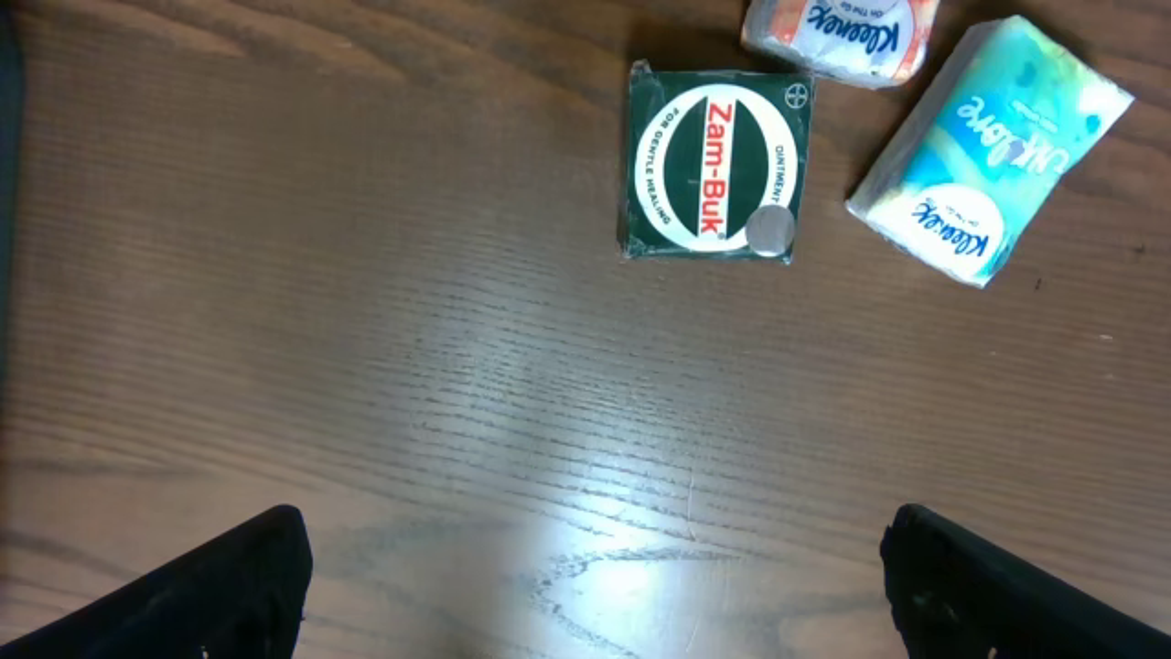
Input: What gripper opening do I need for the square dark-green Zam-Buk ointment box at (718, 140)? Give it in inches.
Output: The square dark-green Zam-Buk ointment box at (718, 140): about 2.3 inches.
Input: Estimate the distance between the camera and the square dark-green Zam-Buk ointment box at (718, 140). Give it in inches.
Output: About 7.8 inches from the camera.
